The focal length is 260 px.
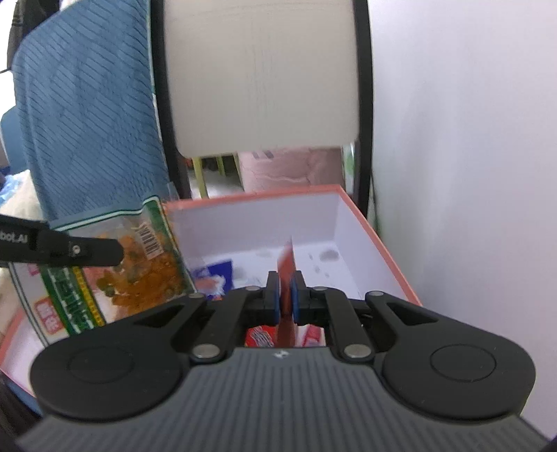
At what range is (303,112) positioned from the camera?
0.38 m

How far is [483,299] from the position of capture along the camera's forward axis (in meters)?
0.35

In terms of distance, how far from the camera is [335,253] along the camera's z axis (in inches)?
16.65

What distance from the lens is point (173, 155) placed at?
0.37m

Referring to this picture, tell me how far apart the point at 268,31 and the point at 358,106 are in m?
0.19

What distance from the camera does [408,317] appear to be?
7.6 centimetres

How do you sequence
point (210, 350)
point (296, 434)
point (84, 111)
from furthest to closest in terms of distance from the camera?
point (84, 111), point (210, 350), point (296, 434)

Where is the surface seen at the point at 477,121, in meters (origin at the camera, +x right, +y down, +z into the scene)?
(0.340, -0.175, 0.331)

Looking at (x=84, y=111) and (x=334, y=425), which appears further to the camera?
(x=84, y=111)

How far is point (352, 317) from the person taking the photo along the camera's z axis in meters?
0.07

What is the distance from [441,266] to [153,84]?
2.111 ft

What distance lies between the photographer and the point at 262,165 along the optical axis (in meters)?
0.93

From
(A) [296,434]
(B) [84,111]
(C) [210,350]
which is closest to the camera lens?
(A) [296,434]

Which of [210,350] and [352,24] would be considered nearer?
[210,350]

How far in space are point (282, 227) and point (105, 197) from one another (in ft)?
1.08

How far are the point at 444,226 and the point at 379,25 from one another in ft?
2.04

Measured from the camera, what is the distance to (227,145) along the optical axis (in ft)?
1.32

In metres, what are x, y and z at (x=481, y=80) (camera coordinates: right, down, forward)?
(0.336, -0.239, 0.290)

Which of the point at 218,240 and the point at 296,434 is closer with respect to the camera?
the point at 296,434

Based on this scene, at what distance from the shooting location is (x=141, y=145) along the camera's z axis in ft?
1.15

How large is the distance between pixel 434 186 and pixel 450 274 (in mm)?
195

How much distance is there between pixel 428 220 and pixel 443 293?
0.566 ft

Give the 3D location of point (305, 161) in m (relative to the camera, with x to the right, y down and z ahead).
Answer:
(0.082, -0.218, 0.920)
